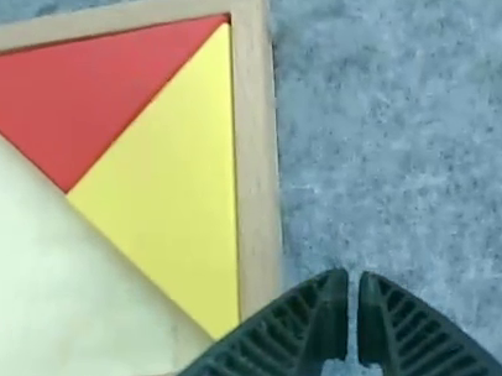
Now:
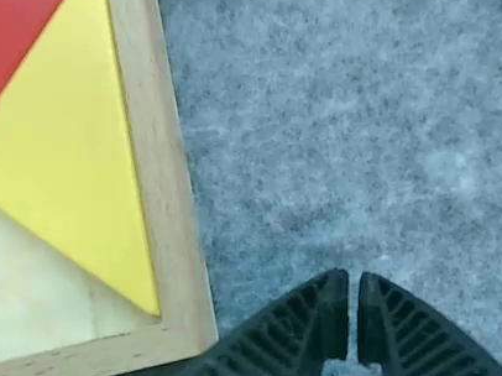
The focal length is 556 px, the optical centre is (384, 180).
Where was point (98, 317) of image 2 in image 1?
[179, 350]
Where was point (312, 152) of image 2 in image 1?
[399, 220]
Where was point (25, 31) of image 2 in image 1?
[153, 79]
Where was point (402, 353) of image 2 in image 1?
on the gripper
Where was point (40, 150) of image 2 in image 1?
[152, 187]
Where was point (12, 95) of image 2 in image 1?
[134, 135]
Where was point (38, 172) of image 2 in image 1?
[148, 208]
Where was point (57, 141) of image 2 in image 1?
[169, 181]
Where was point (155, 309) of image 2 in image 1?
hidden
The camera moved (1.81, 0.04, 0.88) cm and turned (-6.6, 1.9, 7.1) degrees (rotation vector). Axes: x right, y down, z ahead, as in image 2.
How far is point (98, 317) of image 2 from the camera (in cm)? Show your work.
In image 1: (179, 350)
Lens distortion: small
Without the rotation = (179, 350) rotated by (6.6, -1.9, -7.1) degrees = (183, 308)
Parallax in x = 183 - 98 = 85 px
Pixels from centre = 183 - 384 = -201 px
Depth = (focal length * move right - pixels from centre * move ahead) / parallax = (556 * 1.81 - (-201) * 0.88) / 85 = (1006.36 - (-176.88)) / 85 = 1183.24 / 85 = 13.9 cm
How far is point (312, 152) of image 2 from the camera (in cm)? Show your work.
In image 1: (399, 220)
Lens distortion: small
Without the rotation = (399, 220) rotated by (6.6, -1.9, -7.1) degrees = (381, 155)
Parallax in x = 381 - 312 = 69 px
Pixels from centre = 381 - 384 = -3 px
Depth = (focal length * move right - pixels from centre * move ahead) / parallax = (556 * 1.81 - (-3) * 0.88) / 69 = (1006.36 - (-2.64)) / 69 = 1009 / 69 = 14.6 cm
